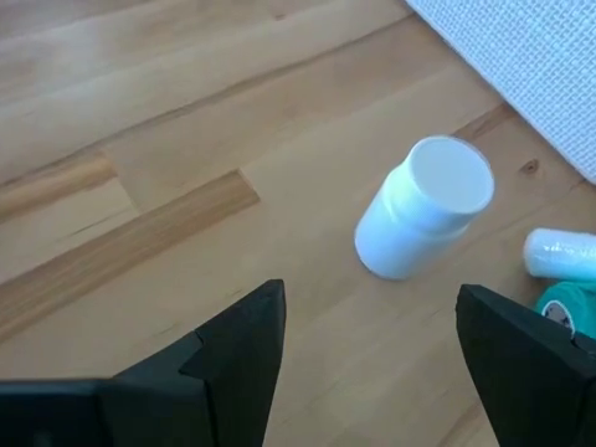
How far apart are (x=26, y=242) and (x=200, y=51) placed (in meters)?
0.144

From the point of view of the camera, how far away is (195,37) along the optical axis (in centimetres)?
25.6

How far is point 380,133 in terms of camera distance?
24.3 centimetres

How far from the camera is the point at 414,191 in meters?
0.145

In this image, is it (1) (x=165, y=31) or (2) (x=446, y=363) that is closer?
(2) (x=446, y=363)

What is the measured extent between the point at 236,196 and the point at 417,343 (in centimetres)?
11.6

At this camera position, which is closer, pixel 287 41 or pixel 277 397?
pixel 277 397

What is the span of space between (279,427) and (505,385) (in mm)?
115

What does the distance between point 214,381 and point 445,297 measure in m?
0.166

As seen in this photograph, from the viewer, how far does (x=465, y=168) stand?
148 mm

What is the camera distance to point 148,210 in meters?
0.202

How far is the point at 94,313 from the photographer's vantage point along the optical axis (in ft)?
0.583

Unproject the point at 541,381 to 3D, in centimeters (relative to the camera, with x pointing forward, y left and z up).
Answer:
(6.5, -4.2, -2.7)

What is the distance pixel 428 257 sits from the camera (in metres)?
0.176

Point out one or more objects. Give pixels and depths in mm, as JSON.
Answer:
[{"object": "small white bottle", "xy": [424, 204], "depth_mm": 143}]

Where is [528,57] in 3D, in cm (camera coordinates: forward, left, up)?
(23.9, -14.4, 10.4)

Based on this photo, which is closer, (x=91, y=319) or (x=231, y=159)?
(x=91, y=319)

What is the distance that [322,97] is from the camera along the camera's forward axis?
0.819 ft
